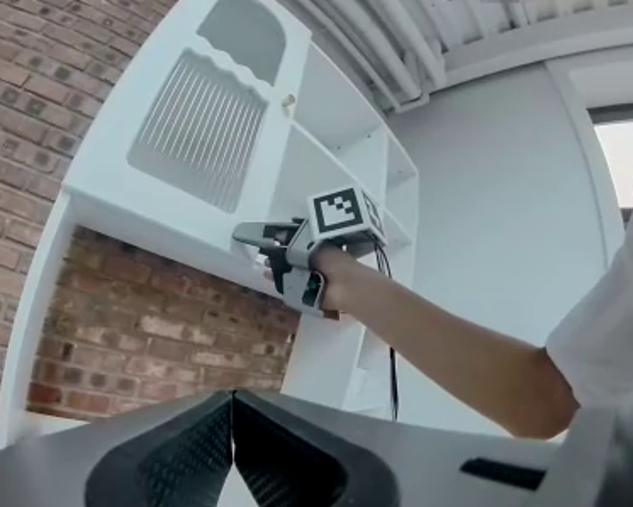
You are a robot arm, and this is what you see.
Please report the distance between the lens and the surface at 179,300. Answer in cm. 59.7cm
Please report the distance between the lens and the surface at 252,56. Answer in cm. 43.2cm
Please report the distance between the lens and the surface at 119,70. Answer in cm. 47.9cm
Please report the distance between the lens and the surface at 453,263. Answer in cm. 121.7cm
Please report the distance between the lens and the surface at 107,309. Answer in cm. 45.0cm
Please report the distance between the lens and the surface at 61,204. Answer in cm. 20.0cm
